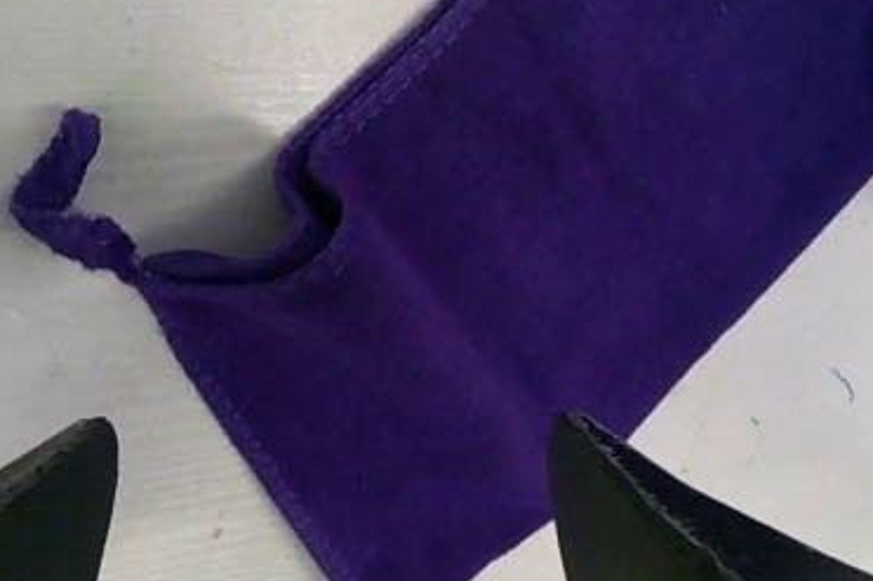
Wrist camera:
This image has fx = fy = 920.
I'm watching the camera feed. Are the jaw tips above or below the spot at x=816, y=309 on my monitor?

The jaw tips appear below the spot at x=816, y=309 in the shot.

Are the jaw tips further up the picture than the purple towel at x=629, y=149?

No.

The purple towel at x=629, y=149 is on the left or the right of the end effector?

Right, as far as I can tell.

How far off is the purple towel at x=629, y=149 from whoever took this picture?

About 23.6 cm.

